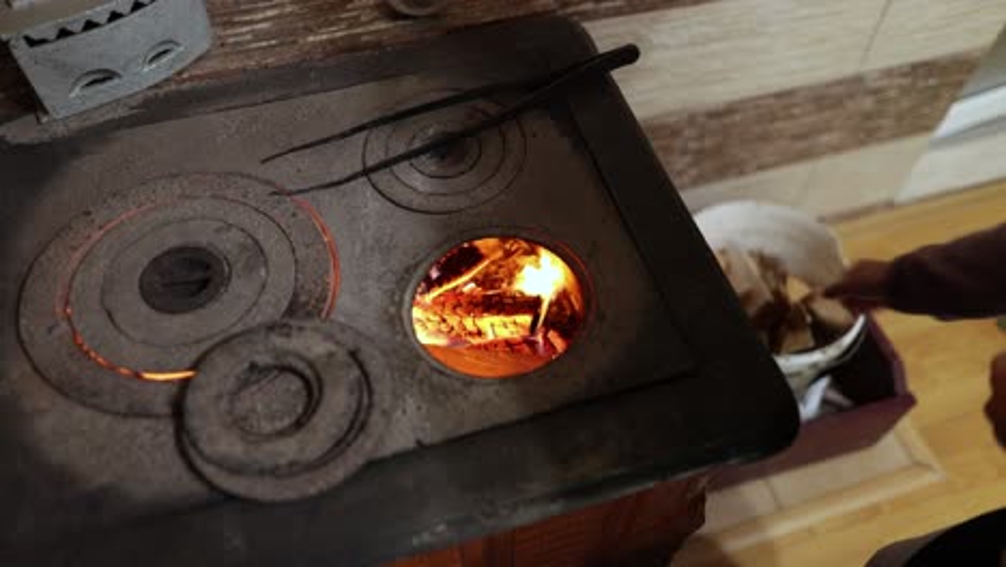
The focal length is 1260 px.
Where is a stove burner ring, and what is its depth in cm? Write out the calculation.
Location: (168, 286)
Endpoints: (26, 349), (319, 217)
Span in the image = sqrt((319 - 26)**2 + (349 - 217)**2) = 321 px
True span ~ 30.0 cm
Distance from the camera = focal length * true span / span in the image = 1260 * 30.0 / 321 = 117.8 cm
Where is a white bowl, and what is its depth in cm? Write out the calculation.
Location: (796, 260)
Endpoints: (749, 202), (843, 361)
Span in the image = sqrt((843 - 749)**2 + (361 - 202)**2) = 185 px
True span ~ 25.3 cm
Distance from the camera = focal length * true span / span in the image = 1260 * 25.3 / 185 = 172.3 cm
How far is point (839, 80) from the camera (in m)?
1.647
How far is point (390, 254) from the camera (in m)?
1.198
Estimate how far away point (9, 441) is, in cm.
111.2
